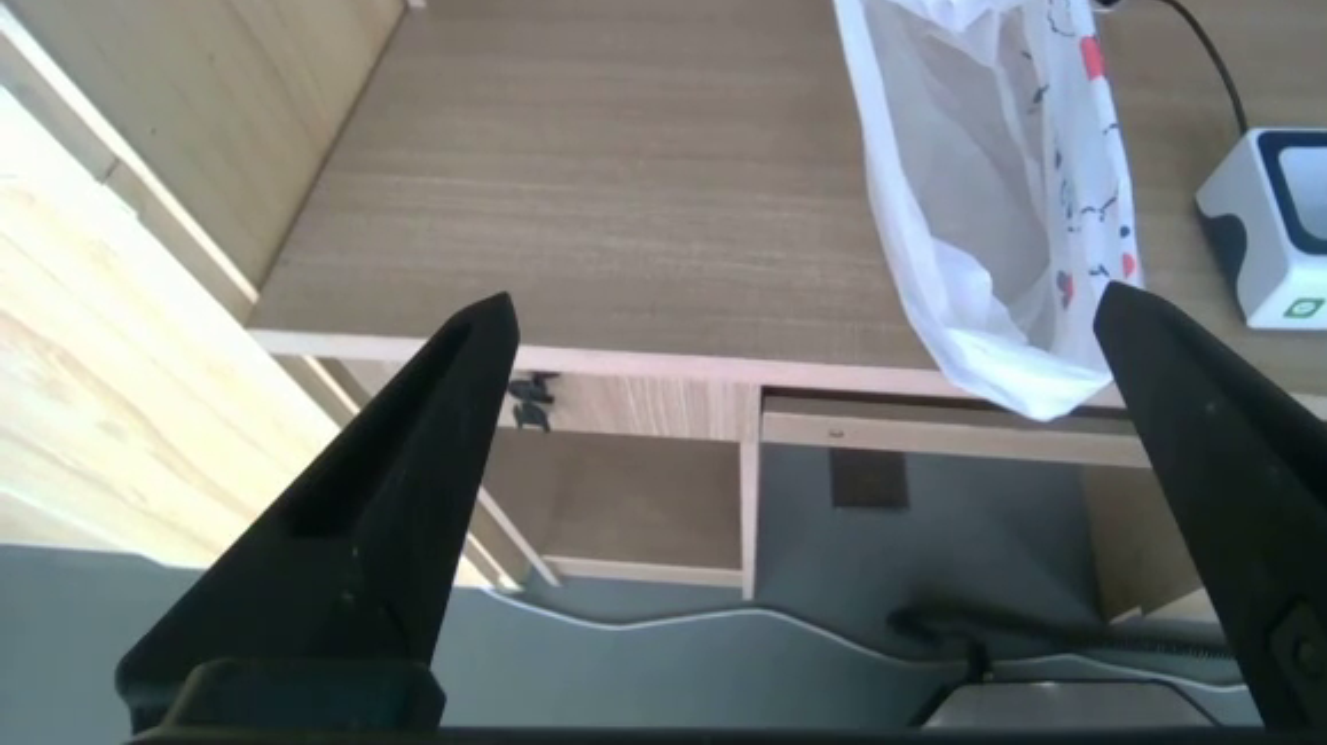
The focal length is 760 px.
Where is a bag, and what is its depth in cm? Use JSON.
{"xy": [991, 129], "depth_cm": 52.7}
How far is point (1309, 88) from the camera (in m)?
0.590
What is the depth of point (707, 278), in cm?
47.9
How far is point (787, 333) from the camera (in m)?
0.458
